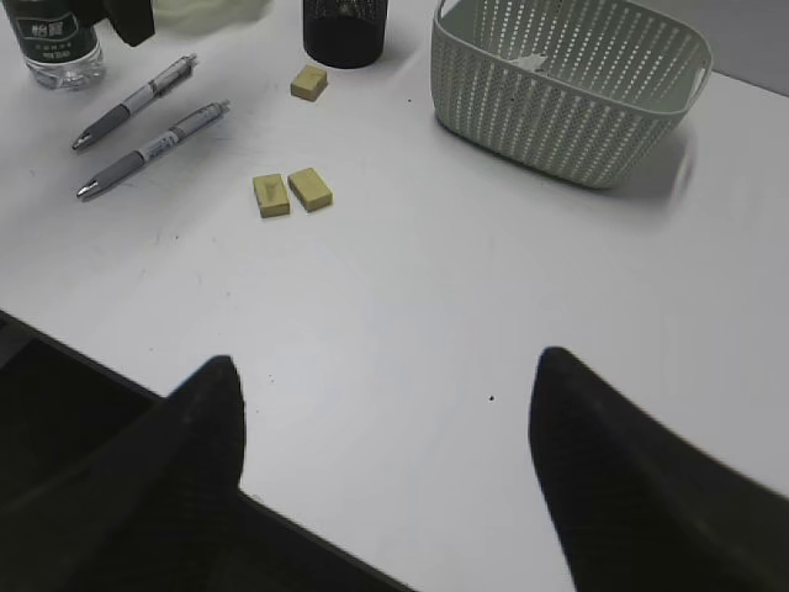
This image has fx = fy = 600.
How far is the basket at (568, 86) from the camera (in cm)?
45.3
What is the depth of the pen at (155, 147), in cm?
48.9
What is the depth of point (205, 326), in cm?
38.7
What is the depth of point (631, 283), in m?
0.445
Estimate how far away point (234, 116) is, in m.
0.511
